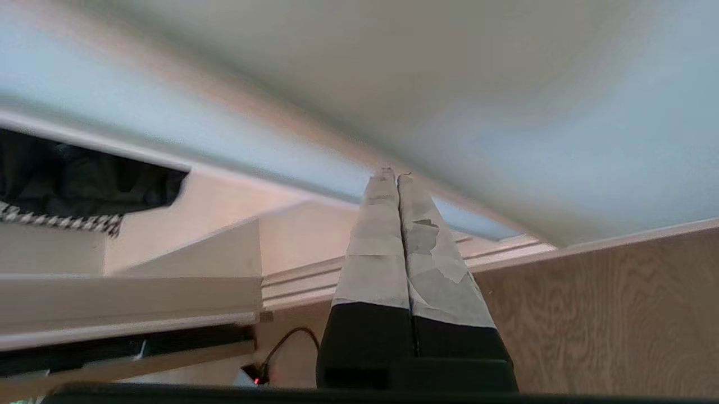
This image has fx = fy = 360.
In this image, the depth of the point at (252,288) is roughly 45.4 inches.
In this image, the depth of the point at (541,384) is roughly 30.2 inches.
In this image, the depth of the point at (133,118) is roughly 7.0 inches.
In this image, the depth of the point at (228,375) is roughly 50.9 inches.
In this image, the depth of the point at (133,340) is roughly 39.5 inches.
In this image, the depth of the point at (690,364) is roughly 25.9 inches.
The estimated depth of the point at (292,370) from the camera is 44.8 inches.
